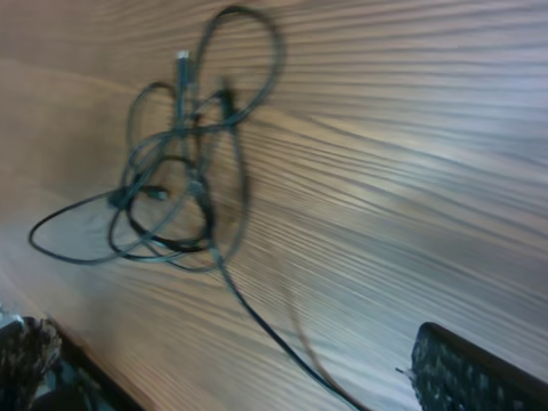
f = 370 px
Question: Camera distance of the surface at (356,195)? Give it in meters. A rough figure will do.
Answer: 0.27 m

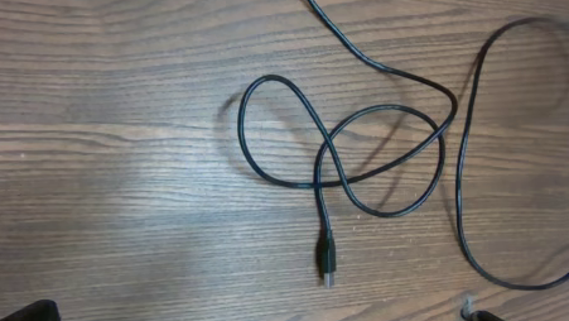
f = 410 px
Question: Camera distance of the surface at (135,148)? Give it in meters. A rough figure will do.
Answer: 0.31 m

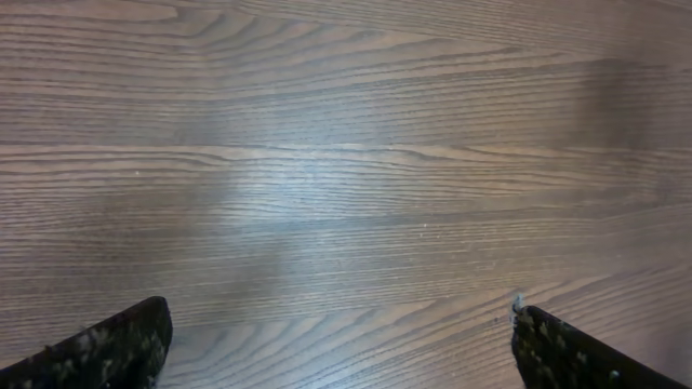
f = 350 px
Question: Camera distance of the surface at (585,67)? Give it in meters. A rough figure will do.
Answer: 0.45 m

